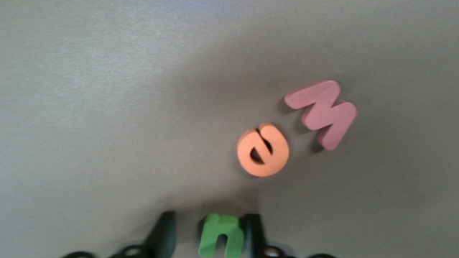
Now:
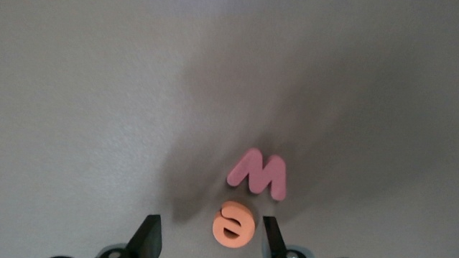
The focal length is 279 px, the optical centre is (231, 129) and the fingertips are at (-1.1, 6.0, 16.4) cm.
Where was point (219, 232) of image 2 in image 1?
[245, 151]
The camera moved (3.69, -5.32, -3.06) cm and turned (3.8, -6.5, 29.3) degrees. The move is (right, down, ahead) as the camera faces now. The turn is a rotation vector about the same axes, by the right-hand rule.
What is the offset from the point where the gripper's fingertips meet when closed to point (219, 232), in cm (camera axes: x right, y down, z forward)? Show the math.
Same point in image 1: (245, 151)
Lens distortion: small
With the camera's turn undone = (245, 151) rotated by (-3.8, 6.5, -29.3) degrees = (290, 151)
Shift in y = 151 - 232 = -81 px
Pixels from centre = 151 - 129 = 22 px
Depth = (focal length * move down - pixels from centre * move ahead) / shift = (279 * (-5.32) - 22 * (-3.06)) / (-81) = (-1484.28 - (-67.32)) / (-81) = -1416.96 / (-81) = 17.5 cm
Right of the camera = (x - centre x) * depth / focal length = (219 - 231) * 17.5 / 279 = -0.8 cm
Down from the camera = (y - centre y) * depth / focal length = (232 - 129) * 17.5 / 279 = 6.5 cm
Offset = (right, down, depth) - fingertips = (-0.8, 6.5, 17.5) - (-1.1, 6.0, 16.4) = (0.3, 0.5, 1.1) cm
If I closed now, would that point be between the fingertips? maybe
